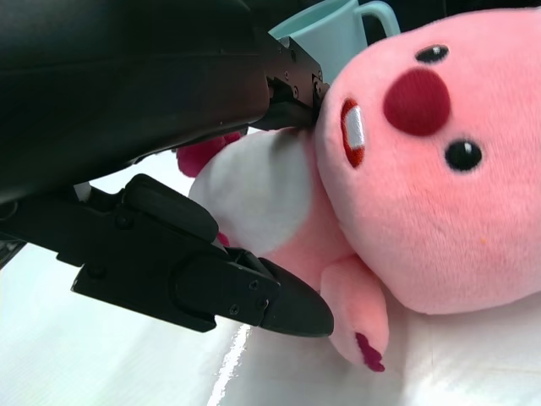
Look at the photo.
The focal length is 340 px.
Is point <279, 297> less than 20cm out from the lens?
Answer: Yes.
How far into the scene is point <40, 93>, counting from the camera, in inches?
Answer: 2.1in.
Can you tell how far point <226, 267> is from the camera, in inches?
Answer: 3.6in.
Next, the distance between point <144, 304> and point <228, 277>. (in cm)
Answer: 2.2cm.
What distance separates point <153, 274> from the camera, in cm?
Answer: 8.1cm.
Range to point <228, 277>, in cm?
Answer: 9.0cm.
